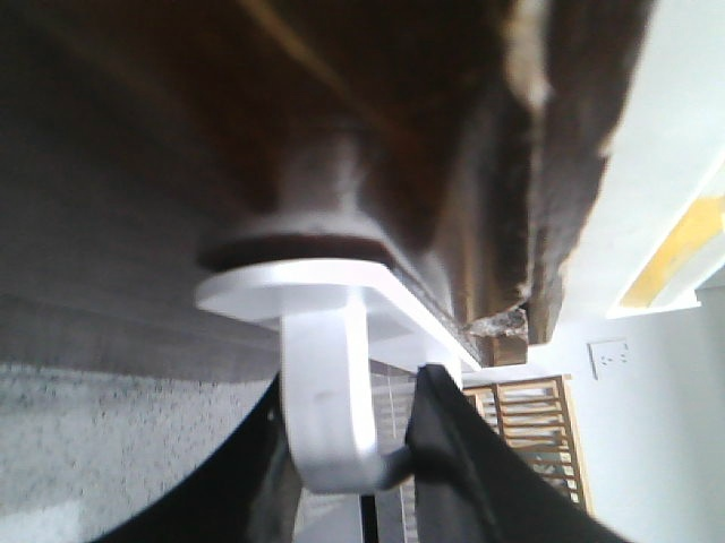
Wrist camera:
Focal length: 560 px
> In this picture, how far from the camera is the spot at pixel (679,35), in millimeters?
Approx. 64 millimeters
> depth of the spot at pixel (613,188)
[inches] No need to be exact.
Approx. 4 inches
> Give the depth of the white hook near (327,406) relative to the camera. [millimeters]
Approx. 82 millimeters
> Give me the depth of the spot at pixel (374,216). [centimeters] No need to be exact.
Approx. 8 centimeters
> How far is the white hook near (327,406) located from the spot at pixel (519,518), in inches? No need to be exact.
Approx. 1 inch
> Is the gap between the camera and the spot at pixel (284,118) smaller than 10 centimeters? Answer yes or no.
Yes
